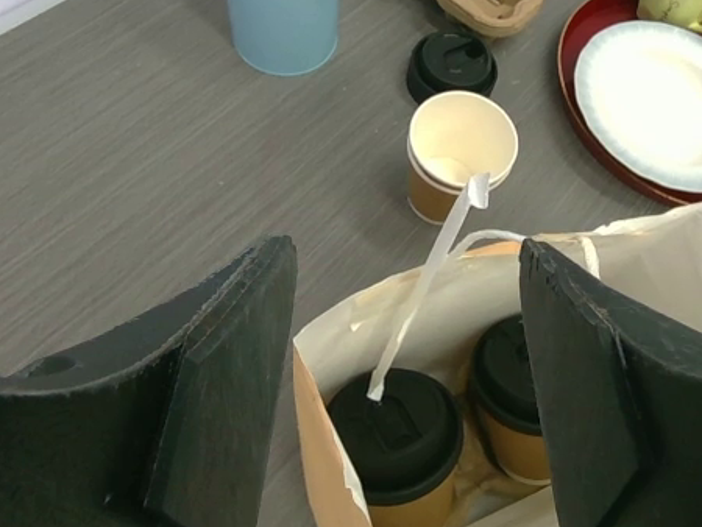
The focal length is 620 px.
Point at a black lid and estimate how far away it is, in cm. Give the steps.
Pixel: (403, 442)
Edges: (384, 390), (429, 491)
Apparent size = √((429 − 384)² + (491 − 390)²) = 111 px
Physical size ≈ 6.2 cm
Depth = focal length × physical size ÷ apparent size = 620 × 6.2 ÷ 111 = 34.6 cm
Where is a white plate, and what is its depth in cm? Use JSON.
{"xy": [665, 100], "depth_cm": 64.4}
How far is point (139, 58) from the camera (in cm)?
59.2
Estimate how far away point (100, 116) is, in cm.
55.6
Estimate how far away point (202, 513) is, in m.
0.084
